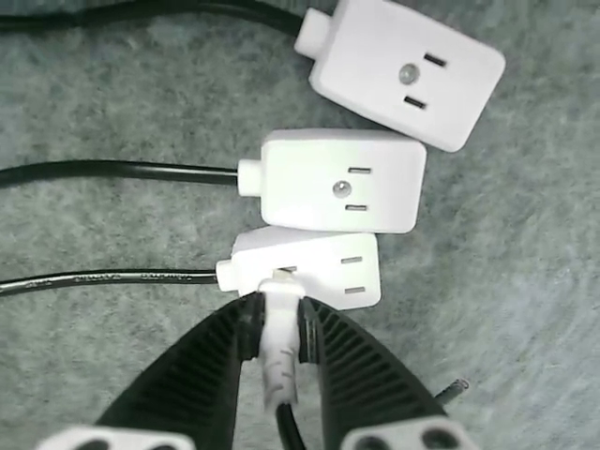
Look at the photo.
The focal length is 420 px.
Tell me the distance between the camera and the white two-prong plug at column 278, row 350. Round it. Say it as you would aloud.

Twelve centimetres.

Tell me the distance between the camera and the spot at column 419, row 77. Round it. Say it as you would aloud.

Twelve centimetres.

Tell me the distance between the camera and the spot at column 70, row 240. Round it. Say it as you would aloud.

Fifteen centimetres.

